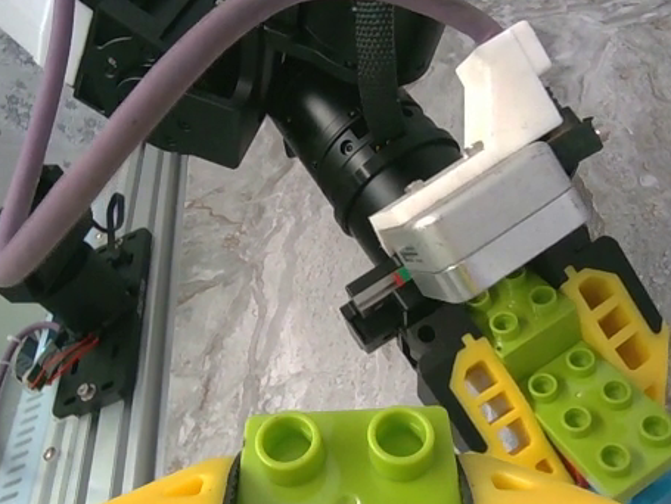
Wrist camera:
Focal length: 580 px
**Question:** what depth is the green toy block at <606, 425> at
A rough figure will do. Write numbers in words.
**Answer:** seven inches

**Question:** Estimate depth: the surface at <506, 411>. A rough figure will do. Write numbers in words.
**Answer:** eight inches

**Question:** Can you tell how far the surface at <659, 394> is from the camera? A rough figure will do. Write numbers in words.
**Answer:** eight inches

